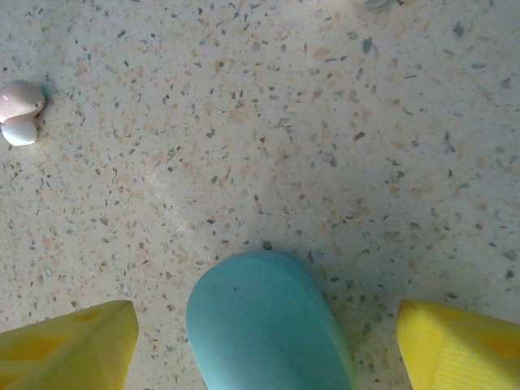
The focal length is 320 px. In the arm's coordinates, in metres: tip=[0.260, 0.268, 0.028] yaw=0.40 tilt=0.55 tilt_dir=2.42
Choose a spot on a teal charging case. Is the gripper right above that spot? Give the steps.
Teal charging case: at (260, 312)
Going straight down, the gripper lands at: (265, 316)
Offset right in the picture ≈ 0.000 m
Offset up in the picture ≈ 0.003 m
Picture right, in the arm's axes = (cos(yaw), sin(yaw)) = (cos(0.40), sin(0.40)) = (0.921, 0.389)
Picture up, in the arm's axes = (-sin(yaw), cos(yaw)) = (-0.389, 0.921)
Move = offset right × picture right + offset up × picture up = 0.000 × (0.921, 0.389) + 0.003 × (-0.389, 0.921) = (-0.001, 0.003) m
Target = tip + move = (0.260, 0.268) + (-0.001, 0.003) = (0.259, 0.271) m
Length of the move = √((-0.001)² + 0.003²) = 0.003 m
Lined up (within 0.02 m)? 0.003 < 0.02, so yes
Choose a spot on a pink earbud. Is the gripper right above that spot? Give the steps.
Pink earbud: at (20, 110)
Going straight down, the gripper lands at: (265, 316)
Offset right in the picture ≈ -0.106 m
Offset up in the picture ≈ 0.073 m
Picture right, in the arm's axes = (cos(yaw), sin(yaw)) = (cos(0.40), sin(0.40)) = (0.921, 0.389)
Picture up, in the arm's axes = (-sin(yaw), cos(yaw)) = (-0.389, 0.921)
Move = offset right × picture right + offset up × picture up = -0.106 × (0.921, 0.389) + 0.073 × (-0.389, 0.921) = (-0.126, 0.026) m
Target = tip + move = (0.260, 0.268) + (-0.126, 0.026) = (0.134, 0.294) m
Length of the move = √((-0.126)² + 0.026²) = 0.129 m
Lined up (within 0.02 m)? 0.129 ≥ 0.02, so no
